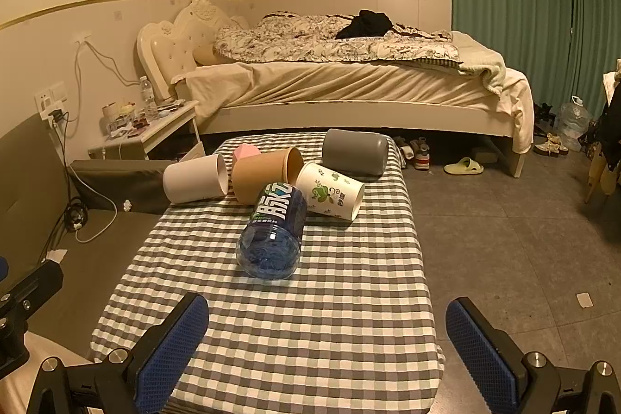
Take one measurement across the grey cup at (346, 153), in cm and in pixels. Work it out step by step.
Physical size: about 10.8 cm
Edges: (321, 151), (387, 158)
Size in pixels = sqrt((387 - 321)^2 + (158 - 151)^2) = 66 px
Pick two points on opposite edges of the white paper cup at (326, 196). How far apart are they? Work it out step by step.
Physical size: about 5.9 cm
Edges: (320, 214), (336, 172)
Size in pixels = sqrt((336 - 320)^2 + (214 - 172)^2) = 45 px
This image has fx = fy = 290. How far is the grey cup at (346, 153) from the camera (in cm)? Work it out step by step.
Depth = focal length * physical size / size in pixels = 290 * 10.8 / 66 = 47.5 cm
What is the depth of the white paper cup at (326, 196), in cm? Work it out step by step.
Depth = focal length * physical size / size in pixels = 290 * 5.9 / 45 = 38.0 cm
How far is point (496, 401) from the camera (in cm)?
6.2
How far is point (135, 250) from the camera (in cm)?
64.4
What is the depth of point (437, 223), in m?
1.154
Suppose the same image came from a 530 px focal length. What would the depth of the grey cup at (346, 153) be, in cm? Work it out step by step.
Depth = focal length * physical size / size in pixels = 530 * 10.8 / 66 = 86.7 cm
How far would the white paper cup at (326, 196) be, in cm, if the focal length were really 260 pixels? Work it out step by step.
Depth = focal length * physical size / size in pixels = 260 * 5.9 / 45 = 34.1 cm
